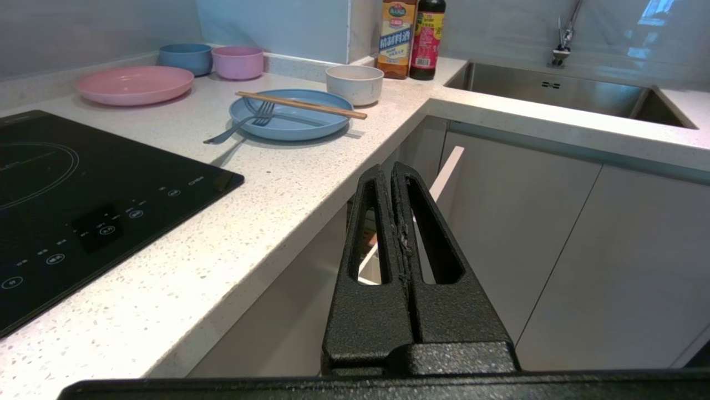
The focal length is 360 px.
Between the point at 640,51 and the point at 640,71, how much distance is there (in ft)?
0.190

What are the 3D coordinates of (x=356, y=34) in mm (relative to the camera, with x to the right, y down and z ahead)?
(15, -360, 760)

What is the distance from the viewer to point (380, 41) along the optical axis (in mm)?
829

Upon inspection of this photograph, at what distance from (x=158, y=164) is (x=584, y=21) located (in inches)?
47.22

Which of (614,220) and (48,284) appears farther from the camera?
(614,220)

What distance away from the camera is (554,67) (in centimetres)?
107.6

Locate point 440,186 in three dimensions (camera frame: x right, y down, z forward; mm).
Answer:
(147, -30, 583)

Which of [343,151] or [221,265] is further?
[343,151]

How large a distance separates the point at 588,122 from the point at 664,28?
1.935 ft

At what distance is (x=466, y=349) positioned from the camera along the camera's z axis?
0.066 meters

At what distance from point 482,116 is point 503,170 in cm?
13.6

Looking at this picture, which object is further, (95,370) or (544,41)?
(544,41)

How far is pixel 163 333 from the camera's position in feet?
0.802

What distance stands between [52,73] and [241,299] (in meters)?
0.622

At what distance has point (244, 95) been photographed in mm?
590

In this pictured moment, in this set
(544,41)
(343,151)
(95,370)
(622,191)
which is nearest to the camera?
(95,370)

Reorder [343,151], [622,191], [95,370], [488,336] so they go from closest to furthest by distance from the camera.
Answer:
[488,336] < [95,370] < [343,151] < [622,191]

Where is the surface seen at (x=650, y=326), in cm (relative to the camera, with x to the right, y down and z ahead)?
(69.1, 27.8, 80.7)

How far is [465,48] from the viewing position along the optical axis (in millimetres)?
1217

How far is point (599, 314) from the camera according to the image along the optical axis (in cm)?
85.3

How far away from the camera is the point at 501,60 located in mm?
1147

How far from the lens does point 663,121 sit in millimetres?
785

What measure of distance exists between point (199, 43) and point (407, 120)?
592 mm
